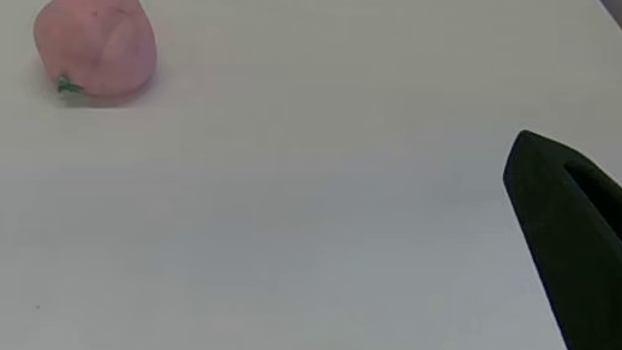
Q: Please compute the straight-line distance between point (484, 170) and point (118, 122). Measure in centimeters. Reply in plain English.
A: The real-world distance between point (484, 170) and point (118, 122) is approximately 17.4 cm.
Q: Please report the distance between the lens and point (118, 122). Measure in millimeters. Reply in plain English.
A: The estimated depth of point (118, 122) from the camera is 375 mm.
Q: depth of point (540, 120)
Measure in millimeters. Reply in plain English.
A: The camera is separated from point (540, 120) by 419 mm.
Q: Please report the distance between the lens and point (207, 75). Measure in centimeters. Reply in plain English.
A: The z-distance from the camera to point (207, 75) is 41.2 cm.
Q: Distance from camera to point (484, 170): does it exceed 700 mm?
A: No.
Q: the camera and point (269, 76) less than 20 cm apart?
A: No.
